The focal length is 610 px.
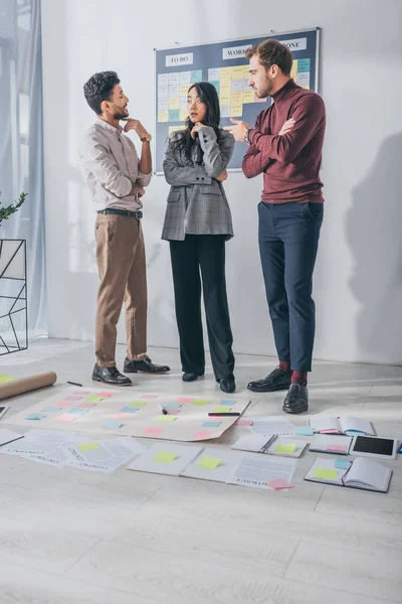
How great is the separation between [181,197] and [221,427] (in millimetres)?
1103

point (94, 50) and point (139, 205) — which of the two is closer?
point (139, 205)

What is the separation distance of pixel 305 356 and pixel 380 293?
0.98 m

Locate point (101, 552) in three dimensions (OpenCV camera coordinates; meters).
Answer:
(-0.22, 0.56, 1.35)

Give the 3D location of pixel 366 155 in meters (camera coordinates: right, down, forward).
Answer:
(0.89, -0.79, 3.28)

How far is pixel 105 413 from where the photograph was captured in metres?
2.41

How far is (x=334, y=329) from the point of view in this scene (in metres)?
3.45

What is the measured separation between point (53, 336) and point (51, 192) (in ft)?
3.17

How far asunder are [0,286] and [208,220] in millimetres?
1840

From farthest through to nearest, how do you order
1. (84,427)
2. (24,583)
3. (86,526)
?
(84,427), (86,526), (24,583)

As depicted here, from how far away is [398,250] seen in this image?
128 inches

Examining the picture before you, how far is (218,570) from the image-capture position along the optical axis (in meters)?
1.28

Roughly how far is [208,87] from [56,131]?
1.66 metres

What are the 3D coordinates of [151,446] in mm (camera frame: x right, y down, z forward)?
(-166, 482, 2035)

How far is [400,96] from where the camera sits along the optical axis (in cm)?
318

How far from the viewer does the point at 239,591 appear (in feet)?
3.95

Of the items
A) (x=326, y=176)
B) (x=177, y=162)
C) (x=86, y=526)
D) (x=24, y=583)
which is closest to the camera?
(x=24, y=583)

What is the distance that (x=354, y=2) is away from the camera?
321 cm

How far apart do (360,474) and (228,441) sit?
49 cm

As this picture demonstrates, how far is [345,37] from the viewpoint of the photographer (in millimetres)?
3252

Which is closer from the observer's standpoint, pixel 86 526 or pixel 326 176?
pixel 86 526

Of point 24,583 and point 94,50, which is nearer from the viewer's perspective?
point 24,583

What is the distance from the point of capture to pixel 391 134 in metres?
3.21
